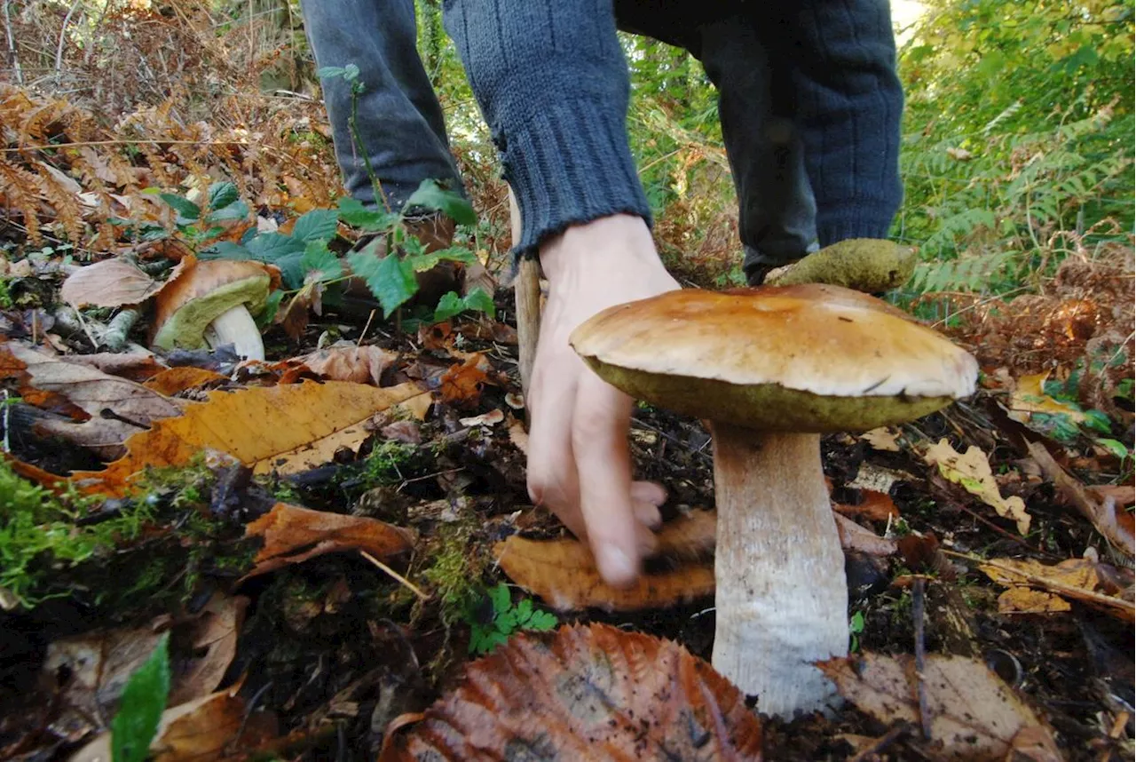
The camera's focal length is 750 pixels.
How long is the mushroom cap at pixel (777, 359) please in metres? Answer: 0.126 m
How do the mushroom cap at pixel (777, 359) and the dry brown leaf at pixel (256, 429) compare, which is closer to the camera? Answer: the mushroom cap
